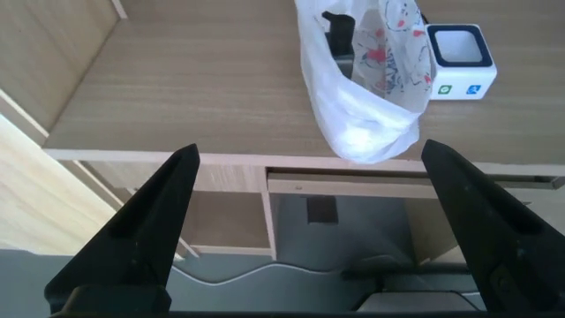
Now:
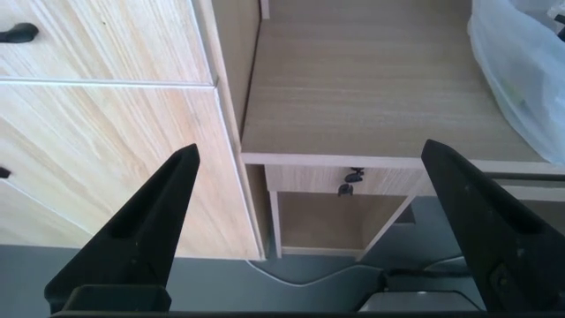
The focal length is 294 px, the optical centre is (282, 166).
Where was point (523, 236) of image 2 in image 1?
on the gripper
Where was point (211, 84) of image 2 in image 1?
out of view
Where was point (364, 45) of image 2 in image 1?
[210, 45]
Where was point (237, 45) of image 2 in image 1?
[26, 44]
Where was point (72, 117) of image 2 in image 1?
out of view
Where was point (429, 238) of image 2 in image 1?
[350, 237]
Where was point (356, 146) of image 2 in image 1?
[155, 141]
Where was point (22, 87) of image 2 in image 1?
out of view
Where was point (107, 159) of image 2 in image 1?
out of view
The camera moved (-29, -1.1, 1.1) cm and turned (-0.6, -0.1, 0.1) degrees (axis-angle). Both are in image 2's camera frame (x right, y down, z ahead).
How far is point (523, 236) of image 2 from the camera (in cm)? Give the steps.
In image 1: it moves with the camera, so can't triangulate
Depth ≈ 7.9 cm
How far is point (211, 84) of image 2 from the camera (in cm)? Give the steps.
In image 1: out of view, so can't triangulate
Depth ≈ 31.7 cm
